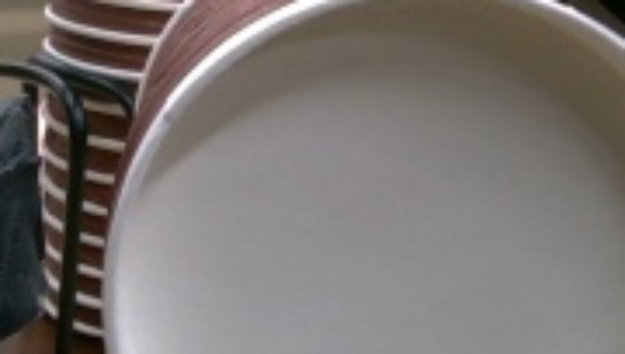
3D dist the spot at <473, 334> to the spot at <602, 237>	1.6 cm
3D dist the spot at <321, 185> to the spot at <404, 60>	1.5 cm
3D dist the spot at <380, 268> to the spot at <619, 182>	2.6 cm
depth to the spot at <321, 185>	7.5 cm
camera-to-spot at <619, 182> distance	7.9 cm
